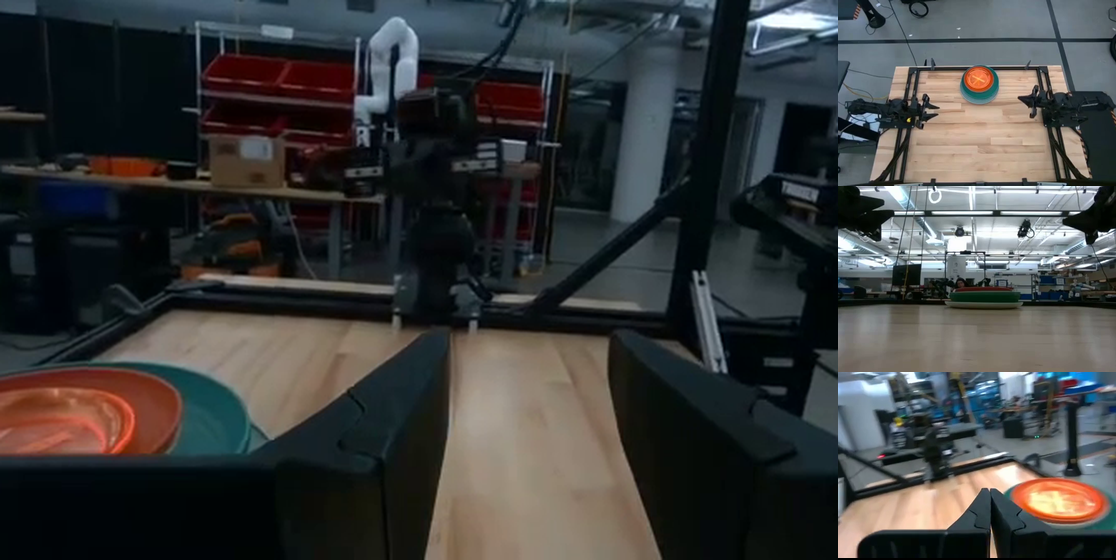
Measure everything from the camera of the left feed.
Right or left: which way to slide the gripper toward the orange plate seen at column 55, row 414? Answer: Left.
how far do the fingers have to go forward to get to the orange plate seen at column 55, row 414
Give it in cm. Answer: ~22.7 centimeters.
